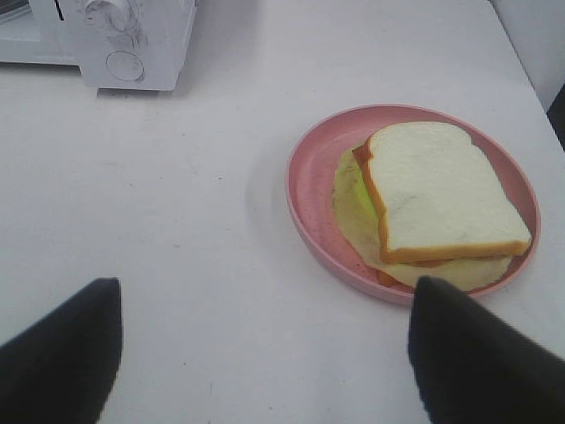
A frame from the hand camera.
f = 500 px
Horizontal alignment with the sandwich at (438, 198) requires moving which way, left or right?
Pretty sure it's right.
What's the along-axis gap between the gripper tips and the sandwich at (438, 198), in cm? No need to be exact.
25 centimeters.
